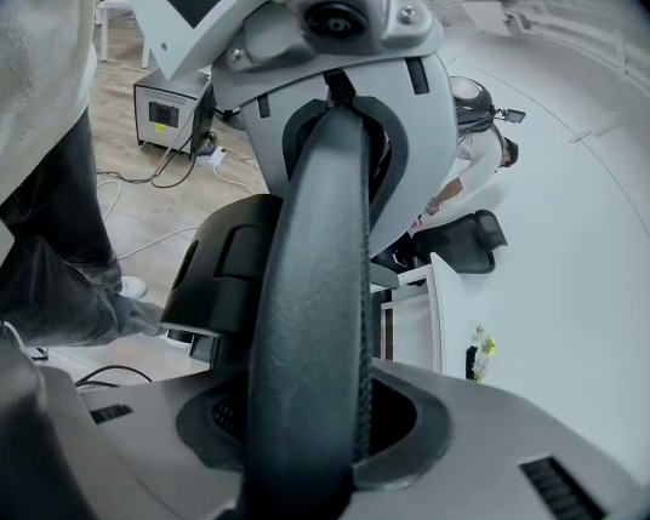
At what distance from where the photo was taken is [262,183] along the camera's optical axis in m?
1.525

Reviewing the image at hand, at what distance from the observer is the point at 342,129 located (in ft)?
0.240

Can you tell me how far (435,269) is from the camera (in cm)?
101.9

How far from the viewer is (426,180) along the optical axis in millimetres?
86

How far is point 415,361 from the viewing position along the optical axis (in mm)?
1507

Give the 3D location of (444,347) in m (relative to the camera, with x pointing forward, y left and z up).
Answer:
(0.818, -0.626, -0.445)

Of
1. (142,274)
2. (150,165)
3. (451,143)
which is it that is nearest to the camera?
(451,143)

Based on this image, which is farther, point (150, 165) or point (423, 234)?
point (423, 234)

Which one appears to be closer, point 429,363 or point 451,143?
point 451,143

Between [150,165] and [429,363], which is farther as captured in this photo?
[429,363]

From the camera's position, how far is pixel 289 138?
0.093 m

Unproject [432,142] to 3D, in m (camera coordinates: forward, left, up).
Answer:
(0.072, -0.051, 0.055)

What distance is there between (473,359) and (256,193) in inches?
81.09

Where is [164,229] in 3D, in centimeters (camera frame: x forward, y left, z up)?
(94.6, 103.9, 20.7)

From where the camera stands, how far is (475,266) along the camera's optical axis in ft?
3.998

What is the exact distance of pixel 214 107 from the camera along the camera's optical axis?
1.093 meters

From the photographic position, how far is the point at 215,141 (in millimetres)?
1349

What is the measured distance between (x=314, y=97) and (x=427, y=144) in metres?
0.059

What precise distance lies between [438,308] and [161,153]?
219.5 cm

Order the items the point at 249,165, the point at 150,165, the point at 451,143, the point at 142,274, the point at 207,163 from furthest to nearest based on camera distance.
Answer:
1. the point at 249,165
2. the point at 207,163
3. the point at 150,165
4. the point at 142,274
5. the point at 451,143

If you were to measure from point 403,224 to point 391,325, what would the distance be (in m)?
2.005

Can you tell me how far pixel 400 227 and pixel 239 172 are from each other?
1687mm

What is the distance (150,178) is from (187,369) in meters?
1.328
